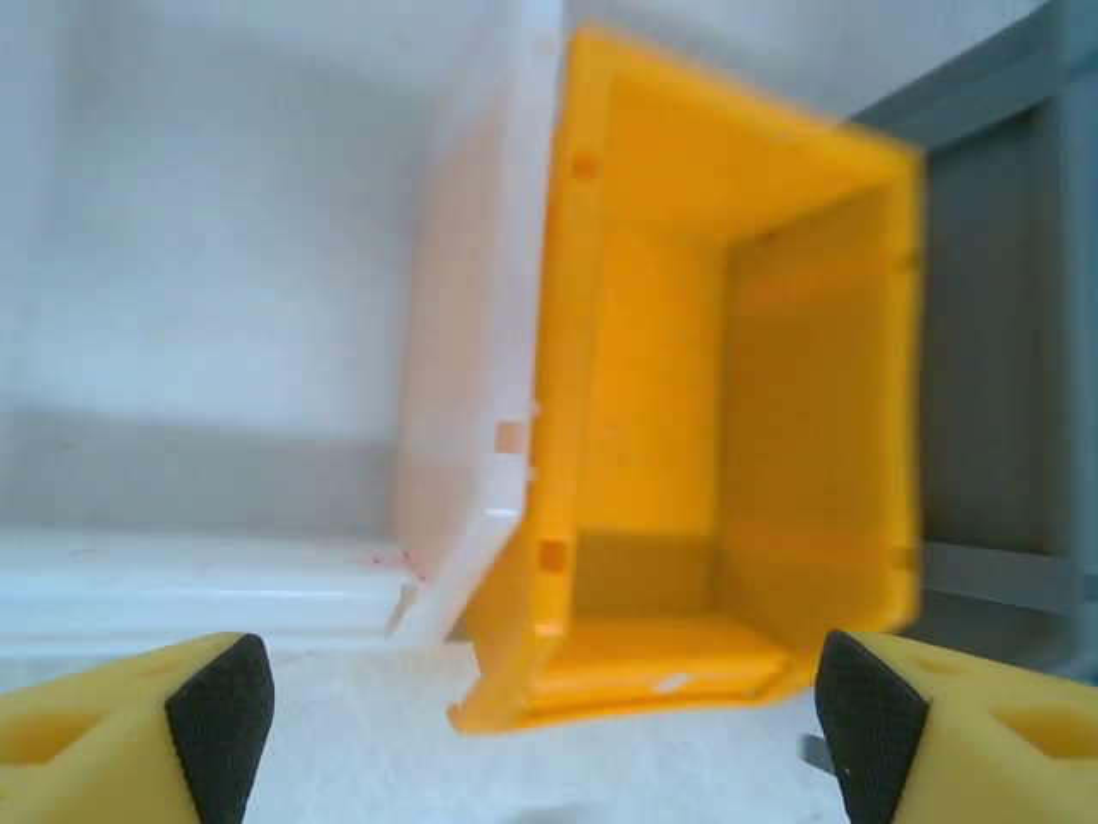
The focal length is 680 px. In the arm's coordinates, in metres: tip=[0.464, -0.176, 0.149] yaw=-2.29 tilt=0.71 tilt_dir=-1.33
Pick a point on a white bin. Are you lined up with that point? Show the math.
White bin: at (467, 309)
Going straight down, the gripper lands at: (395, 591)
Gap right in the image ≈ 0.012 m
Gap up in the image ≈ 0.067 m
Image right, in the arm's axes = (cos(yaw), sin(yaw)) = (cos(-2.29), sin(-2.29)) = (-0.659, -0.752)
Image up, in the arm's axes = (-sin(yaw), cos(yaw)) = (0.752, -0.659)
Move = gap right × image right + gap up × image up = 0.012 × (-0.659, -0.752) + 0.067 × (0.752, -0.659) = (0.042, -0.053) m
Target = tip + move = (0.464, -0.176) + (0.042, -0.053) = (0.506, -0.229) m
Length of the move = √(0.042² + (-0.053)²) = 0.068 m
Lined up (within 0.02 m)? 0.068 ≥ 0.02, so no
